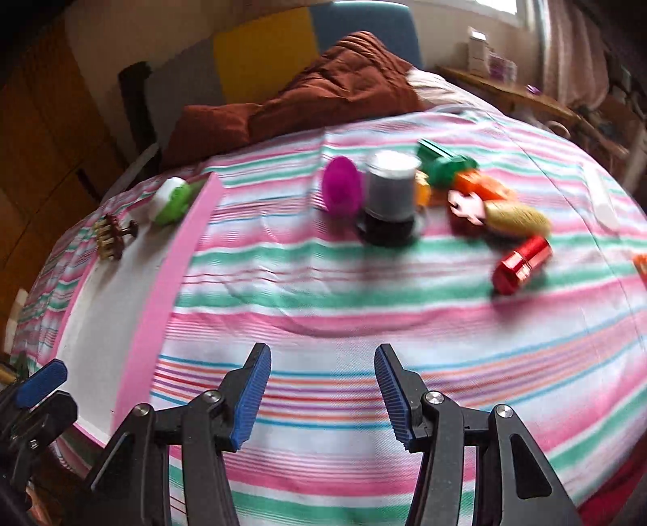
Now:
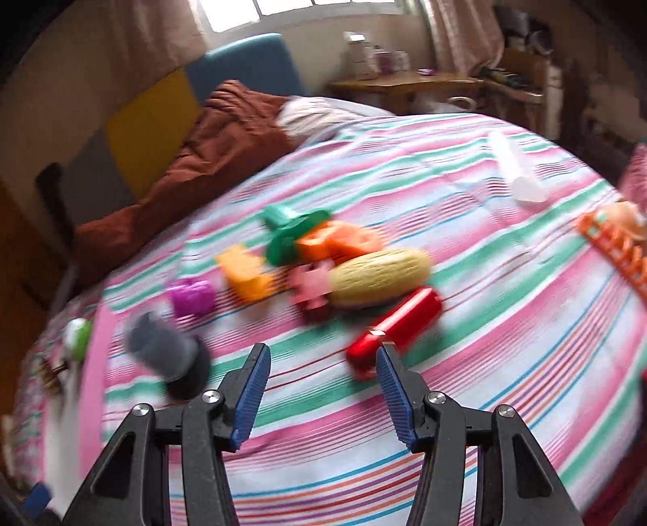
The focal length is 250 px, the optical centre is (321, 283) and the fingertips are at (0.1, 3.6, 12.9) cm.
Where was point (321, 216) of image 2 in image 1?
[472, 164]
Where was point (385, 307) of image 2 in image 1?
[516, 245]
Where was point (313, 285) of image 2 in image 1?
[470, 208]
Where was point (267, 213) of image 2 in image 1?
[425, 144]
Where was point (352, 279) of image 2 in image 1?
[505, 213]
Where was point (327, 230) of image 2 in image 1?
[477, 175]
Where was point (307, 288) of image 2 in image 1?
[466, 209]
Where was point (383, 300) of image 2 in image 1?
[520, 236]
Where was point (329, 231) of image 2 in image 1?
[481, 176]
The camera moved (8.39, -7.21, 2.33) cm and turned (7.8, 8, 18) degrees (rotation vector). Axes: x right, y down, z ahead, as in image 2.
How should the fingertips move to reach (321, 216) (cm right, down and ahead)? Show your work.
Same point in image 1: (472, 164)
Lens distortion: too large to triangulate
Depth by eye ≈ 20.9 cm
Right of the camera = (x - centre x) · depth / focal length = (321 - 321) · 20.9 / 250 = 0.0 cm
Down from the camera = (y - centre y) · depth / focal length = (216 - 283) · 20.9 / 250 = -5.6 cm
Offset = (right, down, depth) - fingertips = (0.0, -5.6, 20.9) - (0.1, 3.6, 12.9) = (-0.1, -9.2, 8.0) cm
Between the fingers? no
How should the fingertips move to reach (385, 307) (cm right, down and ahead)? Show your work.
Same point in image 1: (516, 245)
Lens distortion: too large to triangulate
Depth by eye ≈ 16.7 cm
Right of the camera = (x - centre x) · depth / focal length = (385 - 321) · 16.7 / 250 = 4.3 cm
Down from the camera = (y - centre y) · depth / focal length = (307 - 283) · 16.7 / 250 = 1.6 cm
Offset = (right, down, depth) - fingertips = (4.3, 1.6, 16.7) - (0.1, 3.6, 12.9) = (4.2, -2.0, 3.8) cm
Between the fingers? no
